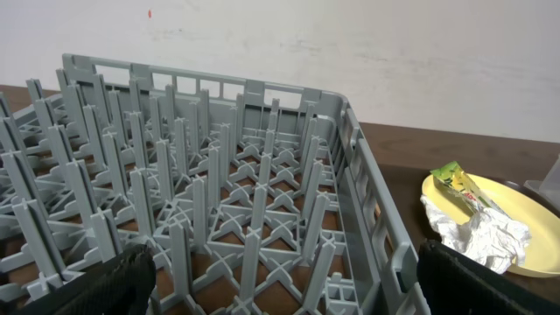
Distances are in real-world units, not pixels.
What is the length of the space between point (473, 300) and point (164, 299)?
0.229 metres

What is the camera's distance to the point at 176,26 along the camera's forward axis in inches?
20.54

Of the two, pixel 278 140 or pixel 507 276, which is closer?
pixel 507 276

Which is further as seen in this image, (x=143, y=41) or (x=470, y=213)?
(x=143, y=41)

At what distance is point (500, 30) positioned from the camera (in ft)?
1.791

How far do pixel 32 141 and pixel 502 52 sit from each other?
2.753 ft

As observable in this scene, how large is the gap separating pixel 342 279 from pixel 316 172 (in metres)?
0.103

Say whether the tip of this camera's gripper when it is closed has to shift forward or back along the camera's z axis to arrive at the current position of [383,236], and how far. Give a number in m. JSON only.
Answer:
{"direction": "forward", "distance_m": 0.135}

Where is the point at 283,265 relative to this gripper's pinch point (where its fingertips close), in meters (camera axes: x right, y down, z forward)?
(0.001, 0.064, 0.163)

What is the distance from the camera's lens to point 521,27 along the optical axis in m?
0.545

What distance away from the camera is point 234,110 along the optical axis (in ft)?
1.551

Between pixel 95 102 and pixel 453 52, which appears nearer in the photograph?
pixel 95 102

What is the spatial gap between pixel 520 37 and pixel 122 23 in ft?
2.503

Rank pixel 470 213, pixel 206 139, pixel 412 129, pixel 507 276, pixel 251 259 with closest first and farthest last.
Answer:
1. pixel 251 259
2. pixel 507 276
3. pixel 470 213
4. pixel 206 139
5. pixel 412 129

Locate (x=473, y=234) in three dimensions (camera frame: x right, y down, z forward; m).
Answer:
(0.199, 0.080, 0.294)

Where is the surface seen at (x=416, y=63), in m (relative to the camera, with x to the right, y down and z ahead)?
(0.270, -0.192, 0.573)

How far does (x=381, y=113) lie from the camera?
2.053 ft

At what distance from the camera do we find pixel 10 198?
0.978 feet

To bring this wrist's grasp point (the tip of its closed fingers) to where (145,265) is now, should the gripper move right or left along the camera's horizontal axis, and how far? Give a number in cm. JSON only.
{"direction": "left", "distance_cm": 4.4}

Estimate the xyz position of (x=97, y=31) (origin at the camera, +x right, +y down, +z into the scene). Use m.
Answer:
(-0.344, -0.234, 0.521)

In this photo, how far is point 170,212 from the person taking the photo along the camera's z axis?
0.304 metres

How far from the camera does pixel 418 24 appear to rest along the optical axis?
53.6cm

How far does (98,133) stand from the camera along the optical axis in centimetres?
35.5

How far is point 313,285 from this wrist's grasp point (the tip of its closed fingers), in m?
0.145

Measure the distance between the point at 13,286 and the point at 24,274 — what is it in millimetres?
22

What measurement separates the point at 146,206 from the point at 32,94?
265mm

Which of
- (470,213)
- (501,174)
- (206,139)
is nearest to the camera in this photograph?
(470,213)
